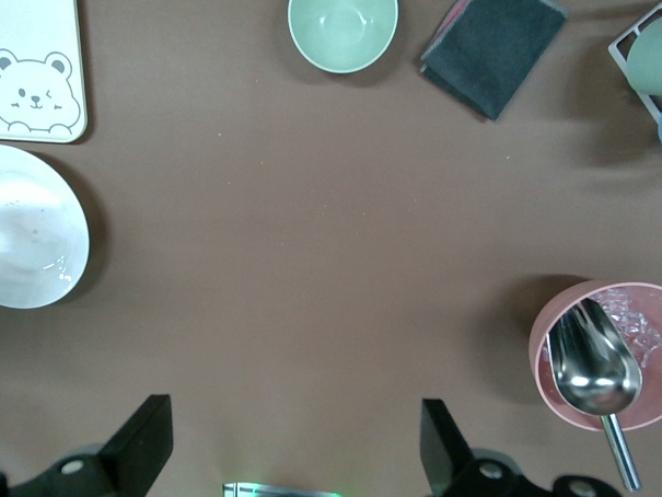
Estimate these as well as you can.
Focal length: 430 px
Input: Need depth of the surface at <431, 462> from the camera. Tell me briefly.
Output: I'd say 13 cm.
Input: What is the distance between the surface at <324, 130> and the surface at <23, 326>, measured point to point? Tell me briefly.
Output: ~54 cm
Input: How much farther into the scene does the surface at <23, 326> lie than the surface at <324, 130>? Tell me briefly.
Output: by 9 cm
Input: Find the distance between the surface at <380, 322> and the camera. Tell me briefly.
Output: Somewhere near 60 cm.
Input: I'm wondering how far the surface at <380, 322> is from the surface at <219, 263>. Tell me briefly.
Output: Around 24 cm, point to point.
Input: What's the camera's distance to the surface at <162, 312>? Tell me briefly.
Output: Estimated at 62 cm.
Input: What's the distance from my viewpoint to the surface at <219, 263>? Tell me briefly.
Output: About 60 cm from the camera.
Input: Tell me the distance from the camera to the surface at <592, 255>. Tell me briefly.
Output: Maybe 57 cm.
